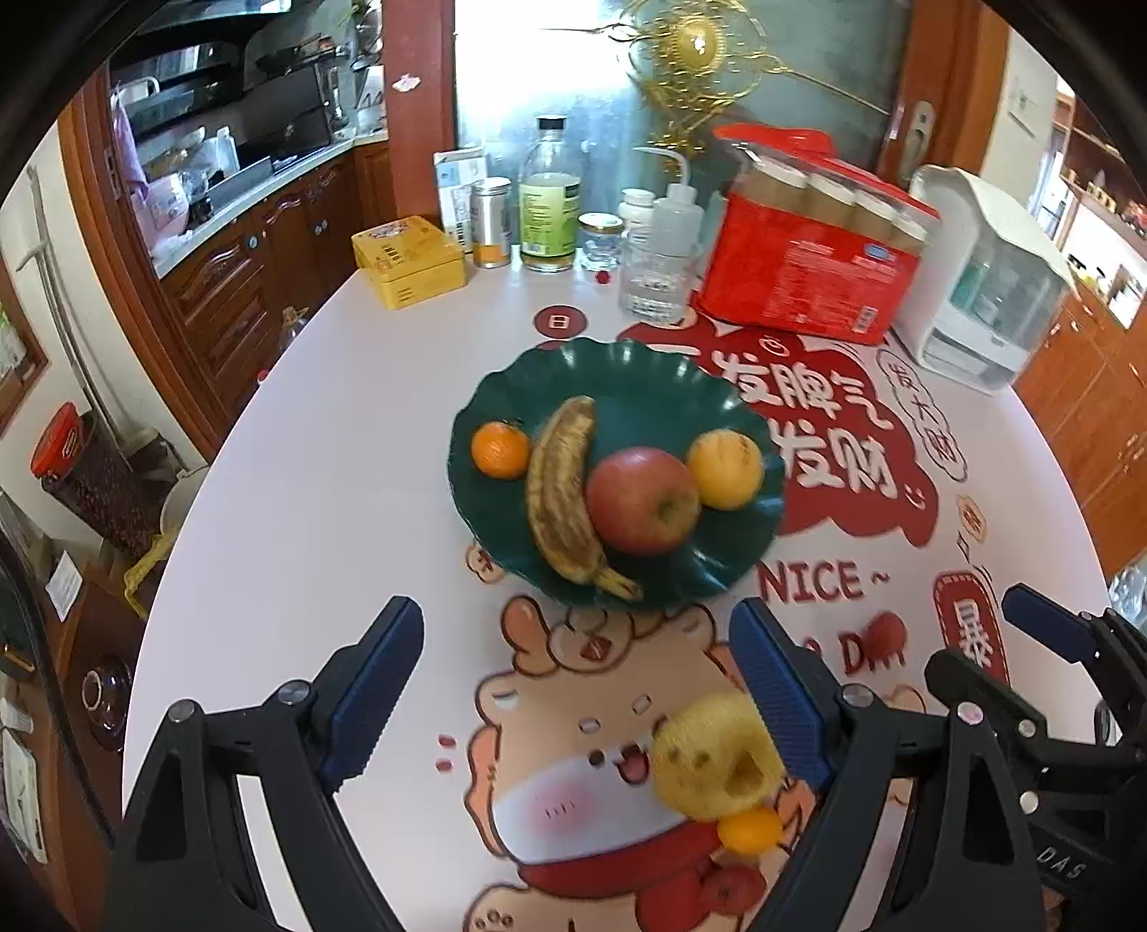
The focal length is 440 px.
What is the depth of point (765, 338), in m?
0.453
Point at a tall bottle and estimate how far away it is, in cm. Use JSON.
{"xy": [549, 198], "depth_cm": 41.8}
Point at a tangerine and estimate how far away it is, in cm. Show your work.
Position in the image: (500, 450)
Endpoints: (471, 447), (529, 454)
Size in the image = sqrt((529 - 471)^2 + (454 - 447)^2) = 58 px
Physical size ≈ 3.9 cm
Distance from the camera = focal length * physical size / size in the image = 440 * 3.9 / 58 = 29.6 cm
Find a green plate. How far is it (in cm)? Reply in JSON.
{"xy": [646, 388], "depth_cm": 36.2}
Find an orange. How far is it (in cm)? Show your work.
Position in the image: (726, 468)
Endpoints: (712, 430), (743, 506)
Size in the image = sqrt((743 - 712)^2 + (506 - 430)^2) = 82 px
Physical size ≈ 5.4 cm
Distance from the camera = focal length * physical size / size in the image = 440 * 5.4 / 82 = 29.0 cm
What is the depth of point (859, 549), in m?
0.294
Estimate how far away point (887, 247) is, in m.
0.349
